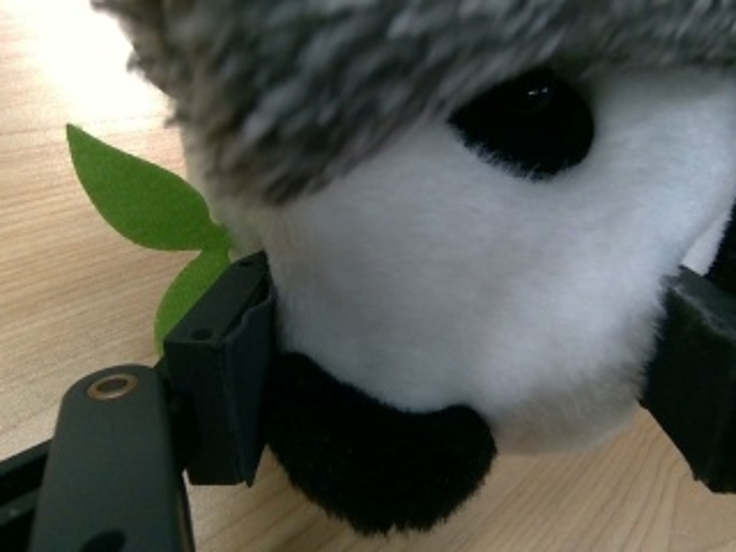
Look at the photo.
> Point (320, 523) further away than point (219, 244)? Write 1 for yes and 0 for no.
0
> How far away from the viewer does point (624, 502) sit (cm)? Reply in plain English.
14.1 cm.
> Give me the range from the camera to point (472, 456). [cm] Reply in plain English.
It's roughly 8.7 cm from the lens.
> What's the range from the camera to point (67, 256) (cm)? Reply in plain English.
I'd say 14.5 cm.
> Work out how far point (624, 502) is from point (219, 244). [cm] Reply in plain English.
Best guess: 13.8 cm.
